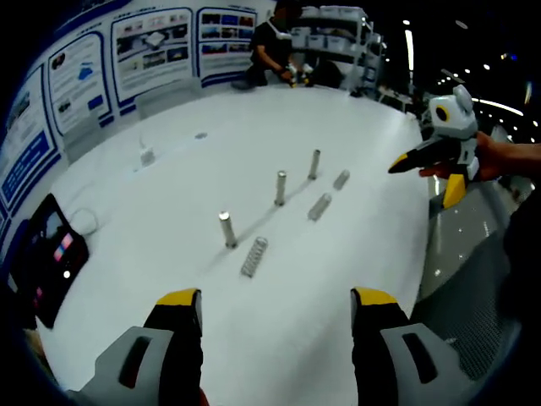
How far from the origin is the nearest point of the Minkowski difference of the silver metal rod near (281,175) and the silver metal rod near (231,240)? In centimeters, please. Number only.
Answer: 8.6
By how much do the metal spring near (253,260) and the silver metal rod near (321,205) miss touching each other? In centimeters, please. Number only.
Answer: 7.4
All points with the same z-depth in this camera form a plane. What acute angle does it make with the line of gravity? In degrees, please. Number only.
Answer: 45
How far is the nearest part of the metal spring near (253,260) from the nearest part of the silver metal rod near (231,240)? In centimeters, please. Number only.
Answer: 1.7
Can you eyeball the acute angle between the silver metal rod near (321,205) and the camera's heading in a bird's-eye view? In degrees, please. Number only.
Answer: 37
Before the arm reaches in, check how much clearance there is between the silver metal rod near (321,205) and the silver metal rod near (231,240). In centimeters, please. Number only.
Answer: 10.8
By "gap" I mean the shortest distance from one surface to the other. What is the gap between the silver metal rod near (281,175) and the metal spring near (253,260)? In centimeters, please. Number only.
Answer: 6.8
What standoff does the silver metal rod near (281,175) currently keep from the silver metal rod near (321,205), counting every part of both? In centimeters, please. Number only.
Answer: 3.9
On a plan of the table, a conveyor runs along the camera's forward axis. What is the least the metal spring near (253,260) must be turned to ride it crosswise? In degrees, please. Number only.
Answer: 67
